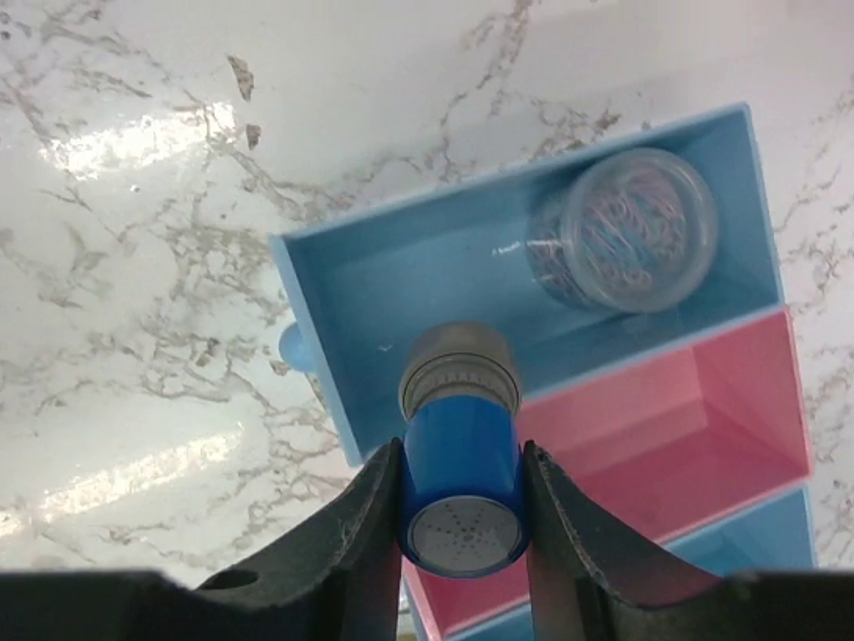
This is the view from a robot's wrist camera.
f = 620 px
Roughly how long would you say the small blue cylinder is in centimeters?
approx. 3.9 cm
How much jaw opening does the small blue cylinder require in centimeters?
approx. 2.3 cm
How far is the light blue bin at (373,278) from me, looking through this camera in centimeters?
approx. 25.8 cm
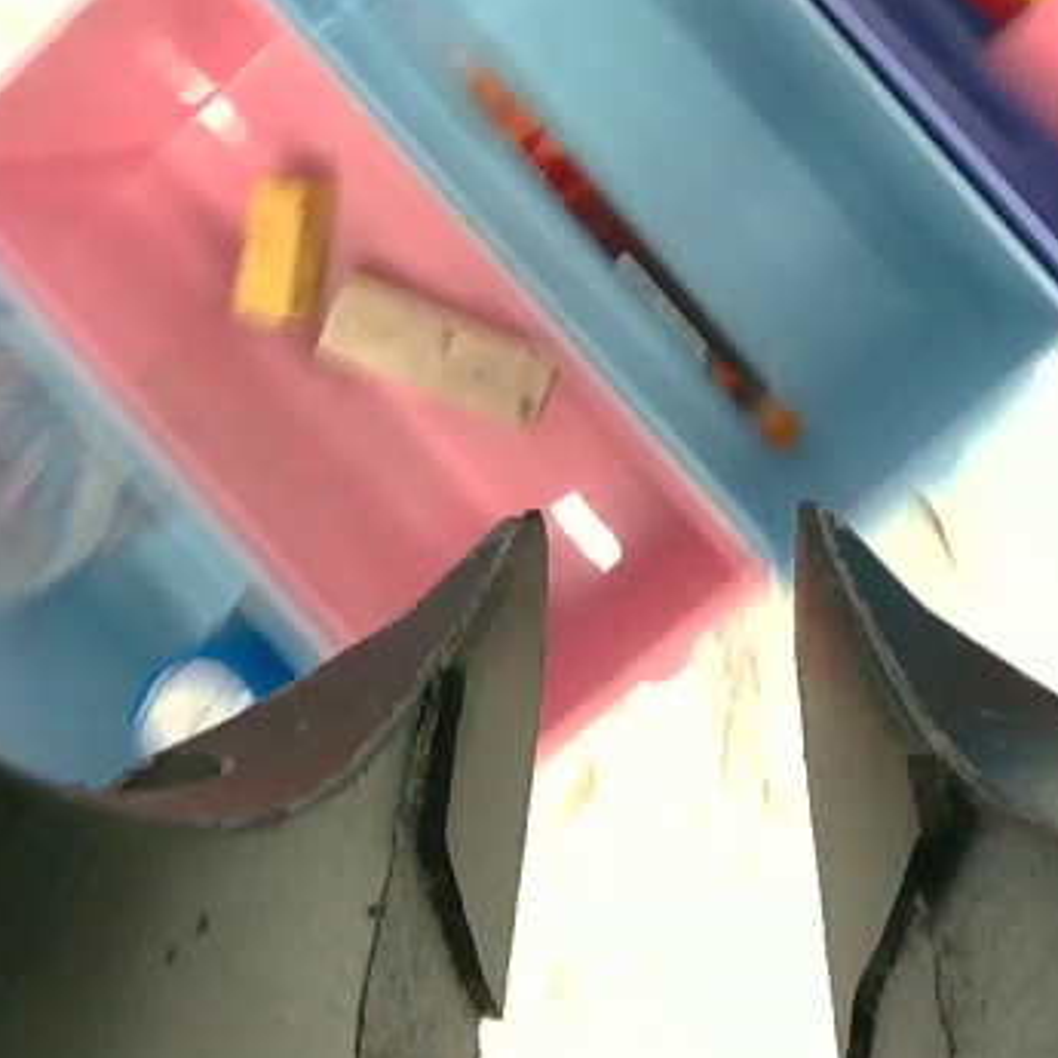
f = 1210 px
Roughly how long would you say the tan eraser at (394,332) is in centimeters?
approx. 5.4 cm
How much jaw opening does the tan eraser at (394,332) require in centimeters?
approx. 1.9 cm
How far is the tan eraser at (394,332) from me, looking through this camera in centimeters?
approx. 28.2 cm
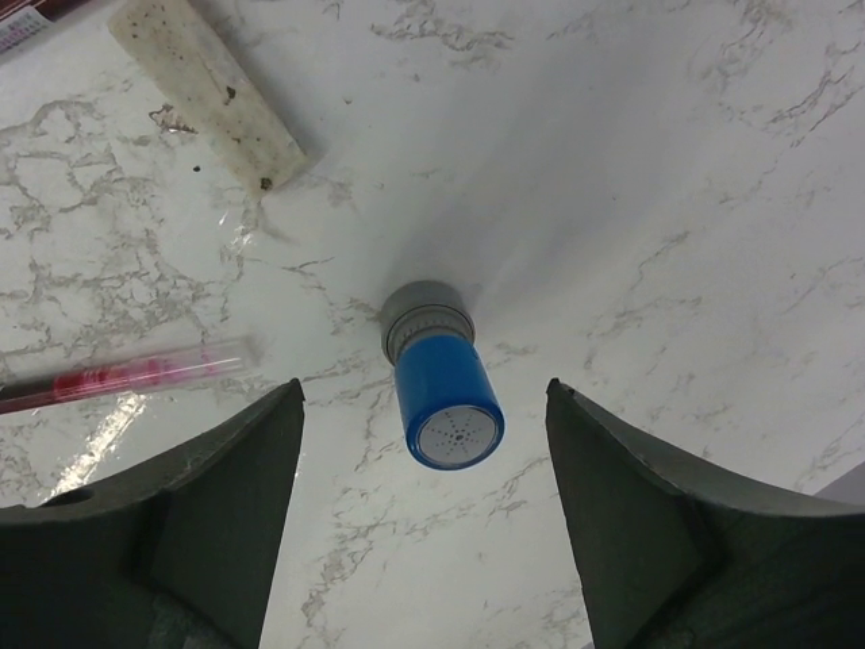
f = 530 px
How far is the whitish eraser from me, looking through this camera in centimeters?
approx. 12.9 cm
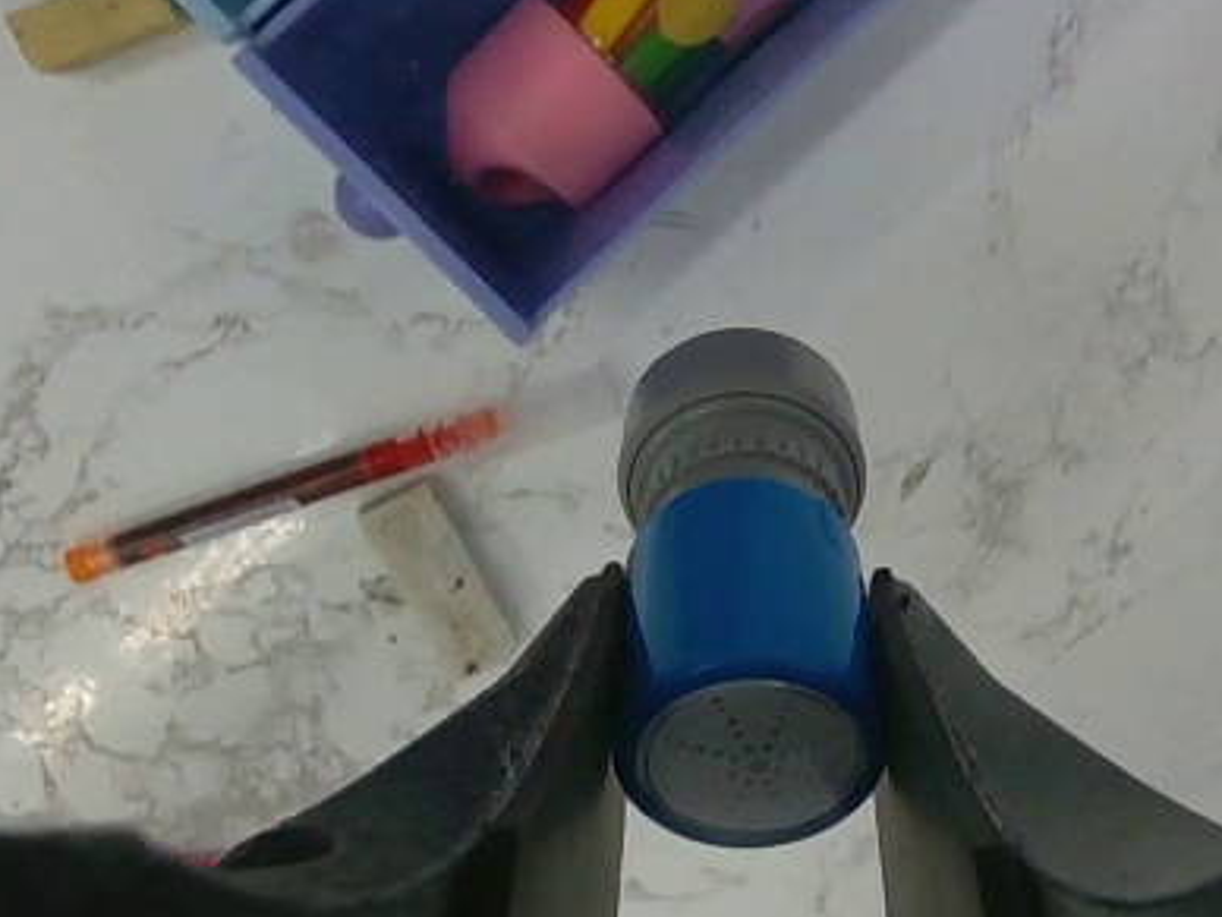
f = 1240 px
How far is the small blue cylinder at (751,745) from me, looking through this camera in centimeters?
approx. 12.1 cm
